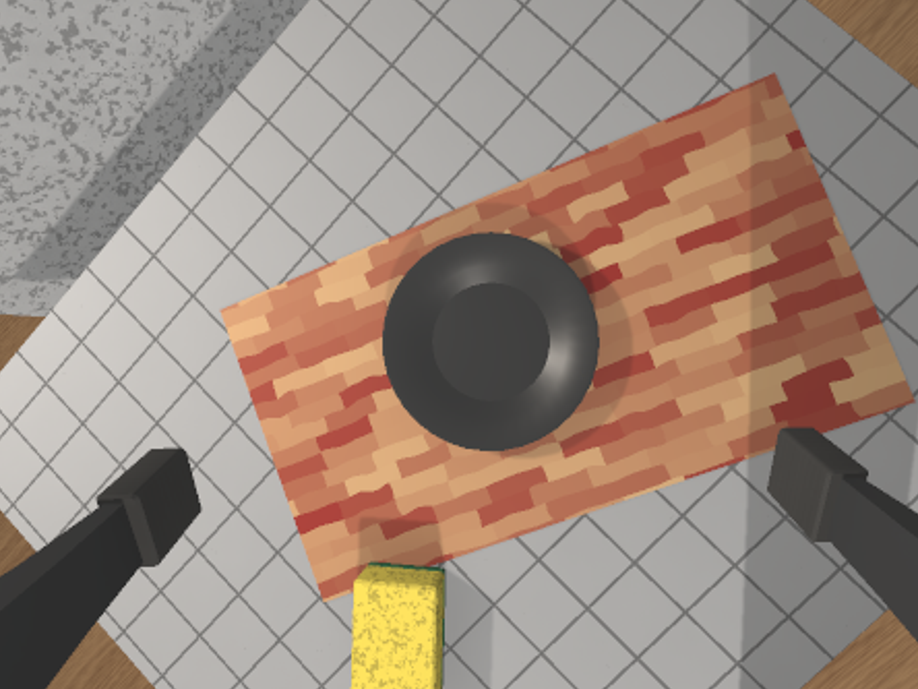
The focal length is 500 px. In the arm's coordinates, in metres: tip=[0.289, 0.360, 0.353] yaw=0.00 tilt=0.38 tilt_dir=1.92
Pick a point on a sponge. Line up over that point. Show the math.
Sponge: pixel (398, 640)
Going straight down, the gripper lands at: (535, 376)
Gap right in the picture ≈ -0.107 m
Gap up in the picture ≈ -0.190 m
Picture right, in the arm's axes = (cos(yaw), sin(yaw)) = (cos(0.00), sin(0.00)) = (1.000, 0.000)
Picture up, in the arm's axes = (-sin(yaw), cos(yaw)) = (0.000, 1.000)
Move = gap right × picture right + gap up × picture up = -0.107 × (1.000, 0.000) + (-0.190) × (0.000, 1.000) = (-0.107, -0.190) m
Target = tip + move = (0.289, 0.360) + (-0.107, -0.190) = (0.182, 0.170) m
Distance to move = √((-0.107)² + (-0.190)²) = 0.218 m
Lined up before moving (within 0.02 m)? 0.218 ≥ 0.02, so no
